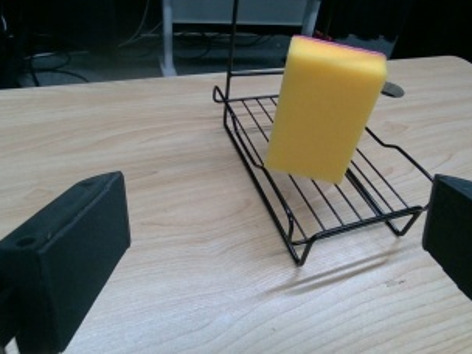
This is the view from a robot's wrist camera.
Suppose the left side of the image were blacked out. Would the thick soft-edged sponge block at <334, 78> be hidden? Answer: no
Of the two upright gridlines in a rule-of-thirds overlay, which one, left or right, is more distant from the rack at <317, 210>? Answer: left
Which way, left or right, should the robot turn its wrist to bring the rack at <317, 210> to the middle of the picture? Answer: right
